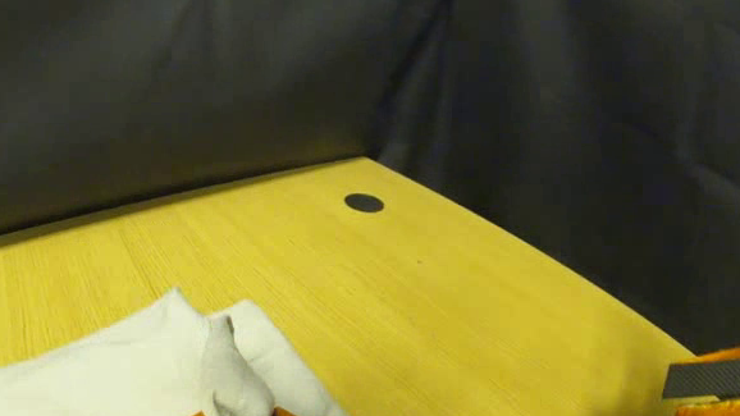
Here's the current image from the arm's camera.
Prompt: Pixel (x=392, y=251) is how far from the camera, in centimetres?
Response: 46.6 cm

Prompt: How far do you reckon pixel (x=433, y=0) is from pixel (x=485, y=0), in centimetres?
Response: 18.0 cm

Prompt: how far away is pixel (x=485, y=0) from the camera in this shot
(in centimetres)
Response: 71.0 cm

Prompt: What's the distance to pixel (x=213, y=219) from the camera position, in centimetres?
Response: 44.5 cm

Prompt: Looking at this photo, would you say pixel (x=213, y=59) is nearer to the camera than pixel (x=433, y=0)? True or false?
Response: true

